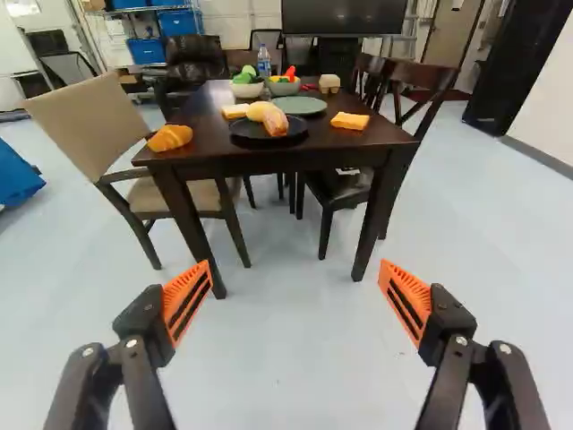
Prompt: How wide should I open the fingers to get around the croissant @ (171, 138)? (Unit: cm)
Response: About 6.9 cm, judging by the image.

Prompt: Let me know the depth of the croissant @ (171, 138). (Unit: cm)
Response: The depth is 57.0 cm.

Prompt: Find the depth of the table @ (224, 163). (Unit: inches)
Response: The table @ (224, 163) sits about 23.2 in away.

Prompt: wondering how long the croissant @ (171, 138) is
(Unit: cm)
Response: About 12.2 cm.

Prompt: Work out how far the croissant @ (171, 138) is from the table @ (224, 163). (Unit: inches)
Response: I'd say 6.0 in.

